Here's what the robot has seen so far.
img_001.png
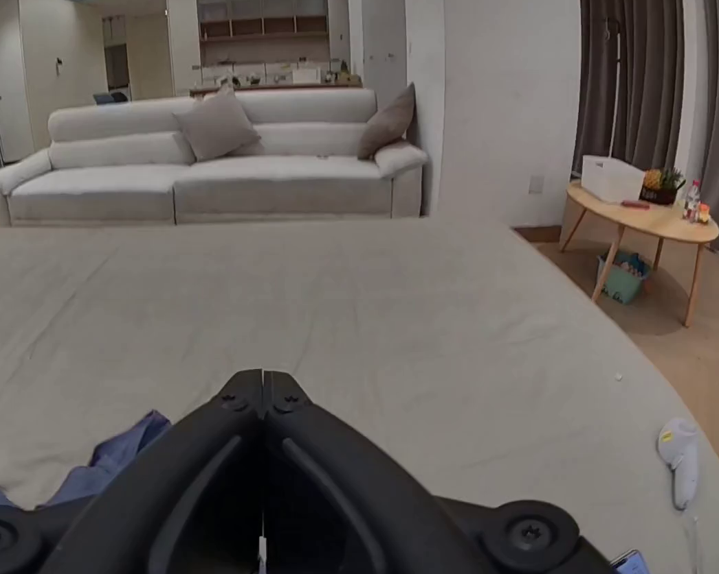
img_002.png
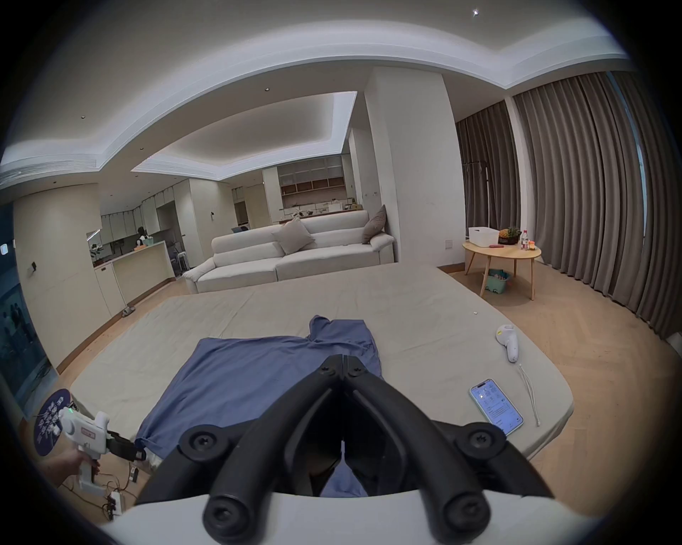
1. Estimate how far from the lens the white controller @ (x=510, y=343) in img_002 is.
Estimated at 0.41 m.
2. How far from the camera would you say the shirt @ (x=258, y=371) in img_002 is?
The shirt @ (x=258, y=371) in img_002 sits about 0.52 m away.
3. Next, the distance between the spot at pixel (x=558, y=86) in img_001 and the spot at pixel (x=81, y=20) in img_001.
~6.57 m
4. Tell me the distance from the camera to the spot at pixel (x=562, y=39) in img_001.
Maybe 1.57 m.
